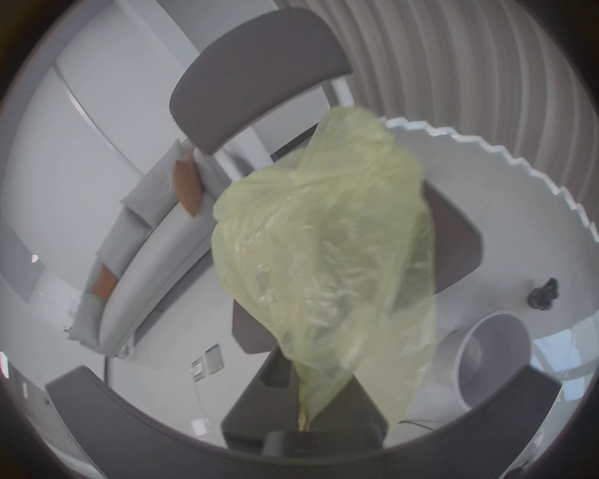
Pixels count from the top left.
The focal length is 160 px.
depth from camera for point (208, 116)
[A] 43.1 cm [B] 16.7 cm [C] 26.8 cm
C
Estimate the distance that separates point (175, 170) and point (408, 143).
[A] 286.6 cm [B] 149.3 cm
B
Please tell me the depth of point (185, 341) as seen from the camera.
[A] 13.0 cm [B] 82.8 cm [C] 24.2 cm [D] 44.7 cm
B
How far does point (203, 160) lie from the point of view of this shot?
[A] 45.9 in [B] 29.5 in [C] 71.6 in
B
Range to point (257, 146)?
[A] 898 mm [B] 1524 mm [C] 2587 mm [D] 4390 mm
A
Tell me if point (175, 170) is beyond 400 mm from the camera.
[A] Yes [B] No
A
